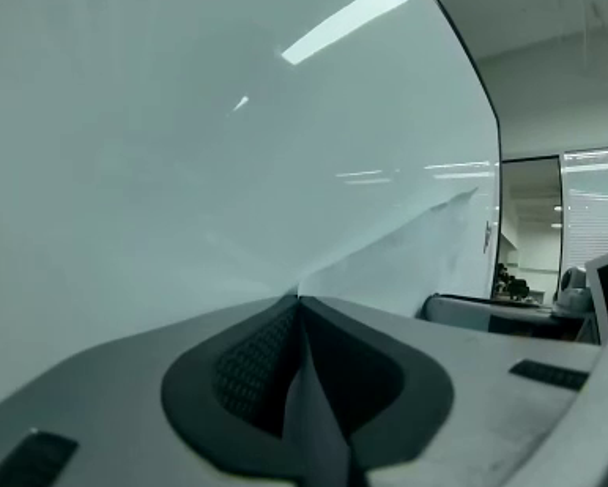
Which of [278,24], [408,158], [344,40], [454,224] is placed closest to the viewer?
[278,24]

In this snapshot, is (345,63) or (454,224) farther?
(454,224)

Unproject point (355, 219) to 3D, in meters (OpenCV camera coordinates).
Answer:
(0.030, -0.013, 0.137)

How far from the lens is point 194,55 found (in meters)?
0.063

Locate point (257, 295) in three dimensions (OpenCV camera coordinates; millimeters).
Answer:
(-19, 22, 99)

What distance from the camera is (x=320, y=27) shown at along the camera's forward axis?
0.093m

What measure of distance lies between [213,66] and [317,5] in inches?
3.16

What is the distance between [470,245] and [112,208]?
360 millimetres

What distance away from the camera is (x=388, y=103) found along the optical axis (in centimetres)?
13.8

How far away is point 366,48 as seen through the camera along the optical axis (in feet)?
0.383

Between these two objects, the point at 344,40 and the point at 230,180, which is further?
the point at 344,40

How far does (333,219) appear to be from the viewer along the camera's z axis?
11.9 cm

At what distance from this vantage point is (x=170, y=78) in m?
0.061

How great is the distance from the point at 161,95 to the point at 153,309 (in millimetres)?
72

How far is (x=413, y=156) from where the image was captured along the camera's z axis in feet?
0.540

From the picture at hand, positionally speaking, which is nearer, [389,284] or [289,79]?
[289,79]

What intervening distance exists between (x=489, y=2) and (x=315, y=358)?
2.785 meters

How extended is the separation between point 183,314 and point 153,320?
1.0cm

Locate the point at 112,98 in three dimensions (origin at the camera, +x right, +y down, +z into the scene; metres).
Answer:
(-0.060, -0.041, 0.052)

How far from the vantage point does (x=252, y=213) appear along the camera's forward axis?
91 mm

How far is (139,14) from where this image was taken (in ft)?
0.153

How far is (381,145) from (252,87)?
0.092 meters

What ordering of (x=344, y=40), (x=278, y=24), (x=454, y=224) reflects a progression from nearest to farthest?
(x=278, y=24)
(x=344, y=40)
(x=454, y=224)
